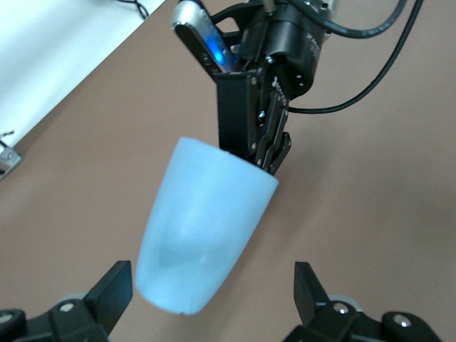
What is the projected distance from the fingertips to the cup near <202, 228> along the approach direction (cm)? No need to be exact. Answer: 4 centimeters
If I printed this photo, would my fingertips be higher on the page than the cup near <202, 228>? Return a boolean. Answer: false
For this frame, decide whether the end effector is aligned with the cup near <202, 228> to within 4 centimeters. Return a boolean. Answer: true
